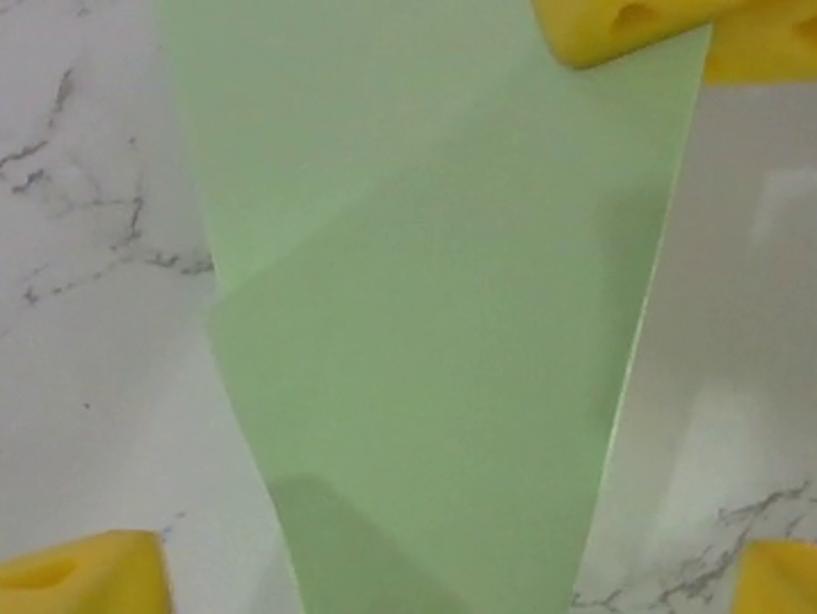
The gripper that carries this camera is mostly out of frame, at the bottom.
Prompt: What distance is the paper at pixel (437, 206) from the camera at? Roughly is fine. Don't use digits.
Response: ten centimetres

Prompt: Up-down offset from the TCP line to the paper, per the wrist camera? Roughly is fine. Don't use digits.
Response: three centimetres up

